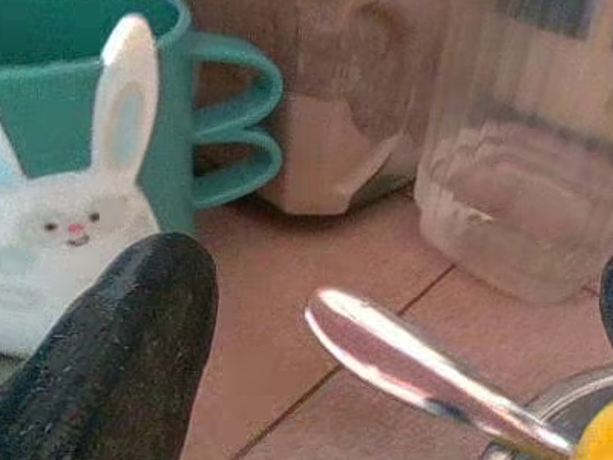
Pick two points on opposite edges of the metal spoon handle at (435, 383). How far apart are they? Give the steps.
True span ~ 1.3 cm
Opposite edges: (419, 408), (451, 360)
Apparent span = sqrt((451 - 419)**2 + (408 - 360)**2) = 58 px
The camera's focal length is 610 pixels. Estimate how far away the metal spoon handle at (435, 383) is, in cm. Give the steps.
Depth = focal length * true span / apparent span = 610 * 1.3 / 58 = 13.7 cm
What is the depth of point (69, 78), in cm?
12.6
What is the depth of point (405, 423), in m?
0.181
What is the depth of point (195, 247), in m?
0.092
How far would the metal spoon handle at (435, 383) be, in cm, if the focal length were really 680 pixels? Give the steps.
Depth = focal length * true span / apparent span = 680 * 1.3 / 58 = 15.2 cm
